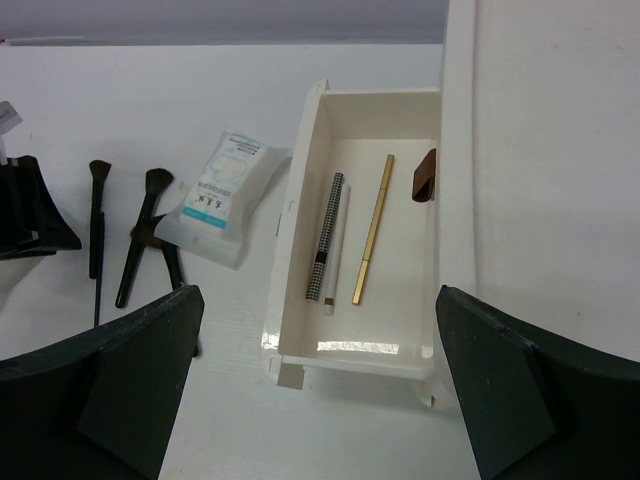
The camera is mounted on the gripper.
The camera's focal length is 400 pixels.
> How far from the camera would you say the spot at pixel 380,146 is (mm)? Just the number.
398
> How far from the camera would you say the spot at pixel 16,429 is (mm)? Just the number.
61
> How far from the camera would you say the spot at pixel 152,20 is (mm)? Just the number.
634
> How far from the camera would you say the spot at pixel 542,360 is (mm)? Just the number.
77
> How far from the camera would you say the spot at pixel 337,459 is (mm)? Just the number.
370
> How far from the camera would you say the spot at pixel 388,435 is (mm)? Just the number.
370
